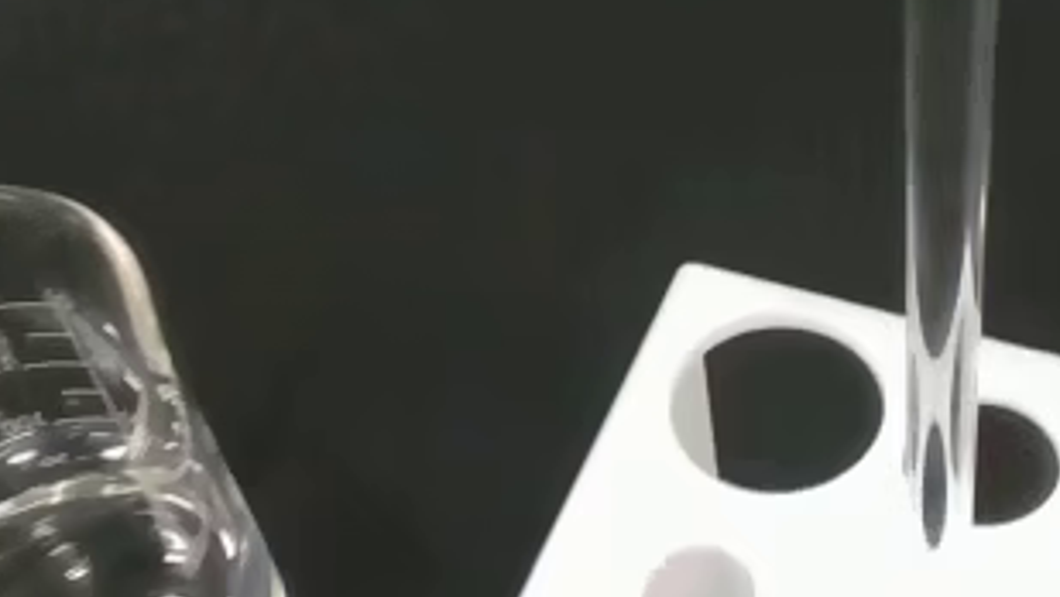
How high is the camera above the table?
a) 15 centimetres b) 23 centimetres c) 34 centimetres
c)

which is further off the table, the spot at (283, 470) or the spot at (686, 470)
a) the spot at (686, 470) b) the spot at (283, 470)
a)

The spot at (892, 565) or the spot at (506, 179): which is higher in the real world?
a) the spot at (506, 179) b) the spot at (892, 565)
b)

